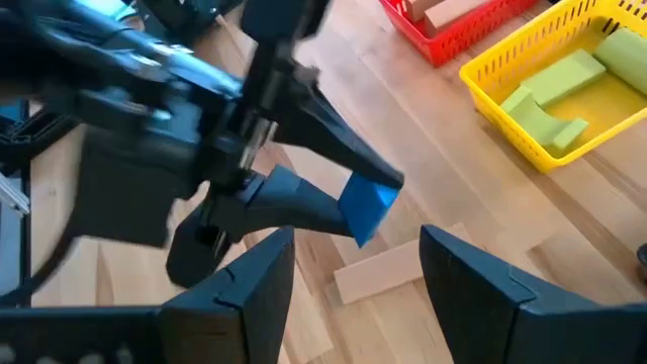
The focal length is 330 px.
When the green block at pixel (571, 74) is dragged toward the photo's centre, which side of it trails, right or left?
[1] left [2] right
[2] right

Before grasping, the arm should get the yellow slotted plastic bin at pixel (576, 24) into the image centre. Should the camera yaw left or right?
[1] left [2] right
[2] right

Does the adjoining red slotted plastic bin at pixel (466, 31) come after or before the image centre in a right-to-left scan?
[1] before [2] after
[1] before

